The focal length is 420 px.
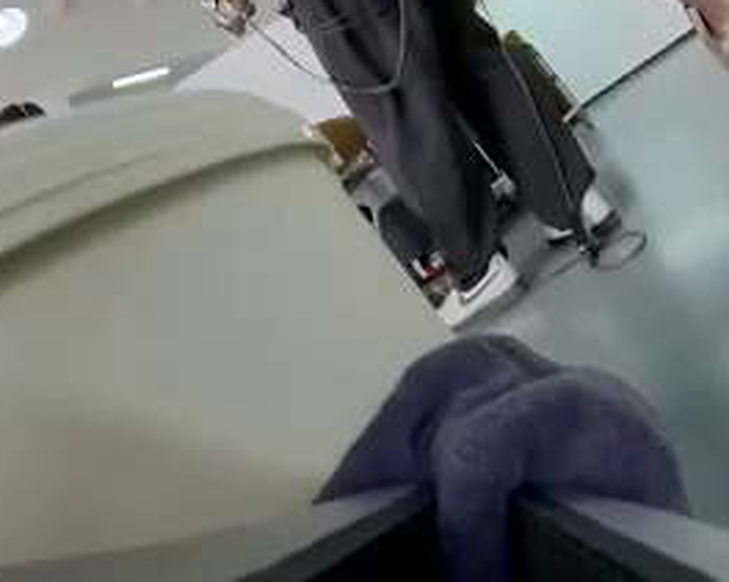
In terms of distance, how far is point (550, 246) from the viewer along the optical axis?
3.601 ft

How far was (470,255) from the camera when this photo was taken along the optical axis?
0.972 m

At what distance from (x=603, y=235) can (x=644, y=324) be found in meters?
0.451

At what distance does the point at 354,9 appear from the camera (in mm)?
844

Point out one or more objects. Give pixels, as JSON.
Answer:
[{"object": "cloth", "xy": [517, 426]}]

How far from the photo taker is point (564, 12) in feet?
13.441

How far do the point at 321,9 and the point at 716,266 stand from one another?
0.953 m

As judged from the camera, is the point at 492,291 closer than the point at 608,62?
Yes

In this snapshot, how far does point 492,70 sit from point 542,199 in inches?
13.28

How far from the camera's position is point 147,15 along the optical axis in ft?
19.611

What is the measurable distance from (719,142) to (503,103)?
0.554 meters

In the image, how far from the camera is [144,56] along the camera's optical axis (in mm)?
6148

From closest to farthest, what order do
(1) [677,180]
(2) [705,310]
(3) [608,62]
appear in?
(2) [705,310] → (1) [677,180] → (3) [608,62]

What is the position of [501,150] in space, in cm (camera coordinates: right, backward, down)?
(32.3, -94.5, -34.8)

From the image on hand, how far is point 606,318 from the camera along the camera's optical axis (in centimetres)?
57.9

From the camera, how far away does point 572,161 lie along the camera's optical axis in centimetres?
87.1

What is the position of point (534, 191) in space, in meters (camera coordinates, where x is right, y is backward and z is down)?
(0.404, -0.935, -0.245)

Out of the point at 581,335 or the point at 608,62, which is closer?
the point at 581,335
